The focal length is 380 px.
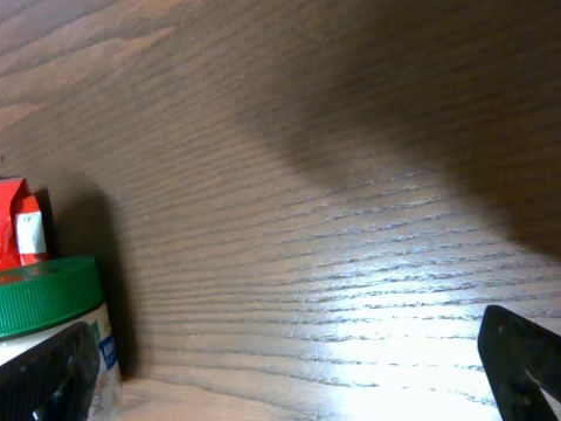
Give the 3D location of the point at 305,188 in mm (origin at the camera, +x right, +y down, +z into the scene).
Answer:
(10, -9, 151)

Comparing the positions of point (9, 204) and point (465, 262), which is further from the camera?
point (9, 204)

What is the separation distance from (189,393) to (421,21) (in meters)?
0.199

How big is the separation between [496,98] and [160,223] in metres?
0.152

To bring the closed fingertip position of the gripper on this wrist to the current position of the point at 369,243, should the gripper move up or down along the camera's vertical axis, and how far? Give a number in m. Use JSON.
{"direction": "up", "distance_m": 0.022}

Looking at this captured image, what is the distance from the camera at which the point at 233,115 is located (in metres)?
0.161

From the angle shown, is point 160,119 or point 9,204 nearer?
point 160,119

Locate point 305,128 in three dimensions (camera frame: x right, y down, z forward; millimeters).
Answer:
(10, -32, 147)

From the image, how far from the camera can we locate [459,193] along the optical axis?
0.126 metres

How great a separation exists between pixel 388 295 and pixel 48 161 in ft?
0.670

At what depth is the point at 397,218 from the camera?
137 mm

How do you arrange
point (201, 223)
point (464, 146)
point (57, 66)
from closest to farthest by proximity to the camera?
1. point (464, 146)
2. point (201, 223)
3. point (57, 66)

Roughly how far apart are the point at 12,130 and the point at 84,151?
6.8cm

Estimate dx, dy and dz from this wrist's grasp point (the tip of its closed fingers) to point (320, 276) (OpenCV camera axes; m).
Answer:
(0.017, -0.008, 0.059)

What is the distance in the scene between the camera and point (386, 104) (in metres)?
0.132

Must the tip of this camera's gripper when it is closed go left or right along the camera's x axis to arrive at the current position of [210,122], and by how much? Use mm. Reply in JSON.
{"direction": "left", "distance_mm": 30}

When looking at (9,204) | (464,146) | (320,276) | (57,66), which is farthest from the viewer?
(9,204)

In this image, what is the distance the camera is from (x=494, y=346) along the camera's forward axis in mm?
89

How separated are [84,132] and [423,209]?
0.580 ft

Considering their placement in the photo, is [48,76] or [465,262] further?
[48,76]

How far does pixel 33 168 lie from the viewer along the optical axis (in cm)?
23.0

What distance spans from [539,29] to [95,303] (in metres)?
0.215

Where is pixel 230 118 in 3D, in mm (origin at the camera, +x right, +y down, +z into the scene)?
(-21, -39, 161)

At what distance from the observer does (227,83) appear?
15.9 cm

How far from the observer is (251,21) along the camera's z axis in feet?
0.492

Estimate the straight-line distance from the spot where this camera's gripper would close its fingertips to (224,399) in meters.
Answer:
0.115

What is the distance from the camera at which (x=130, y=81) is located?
0.183m
